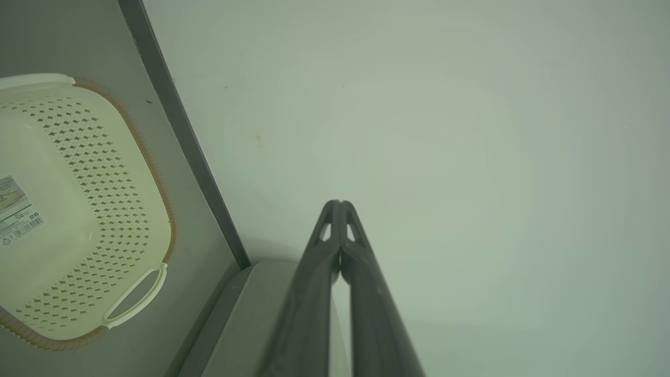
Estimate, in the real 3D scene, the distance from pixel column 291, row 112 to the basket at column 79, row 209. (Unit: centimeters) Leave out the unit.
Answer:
43.0
